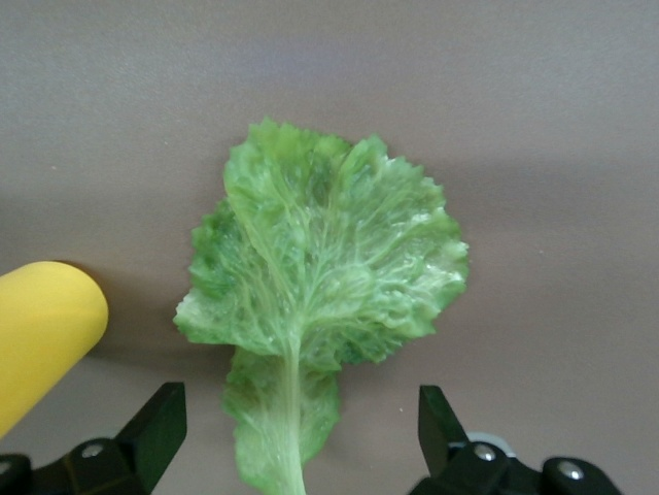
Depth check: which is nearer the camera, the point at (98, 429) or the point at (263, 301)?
The point at (263, 301)

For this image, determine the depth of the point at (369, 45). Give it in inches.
6.3 inches

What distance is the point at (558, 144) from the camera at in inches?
6.7 inches

